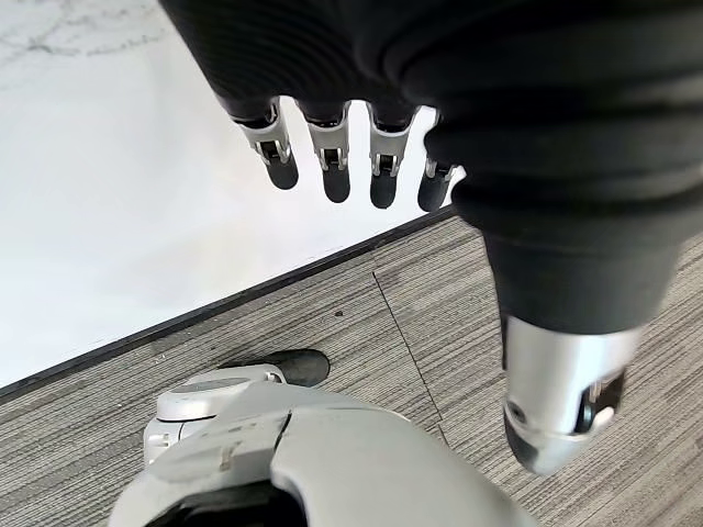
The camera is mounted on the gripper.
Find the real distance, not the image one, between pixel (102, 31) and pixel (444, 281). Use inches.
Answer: 22.9 in
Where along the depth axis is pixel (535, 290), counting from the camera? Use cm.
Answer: 6.4 cm
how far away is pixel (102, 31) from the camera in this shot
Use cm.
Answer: 22.0 cm
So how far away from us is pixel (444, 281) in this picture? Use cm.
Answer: 67.1 cm
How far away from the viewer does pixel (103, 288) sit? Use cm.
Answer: 42.7 cm
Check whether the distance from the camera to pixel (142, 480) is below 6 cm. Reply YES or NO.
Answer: NO
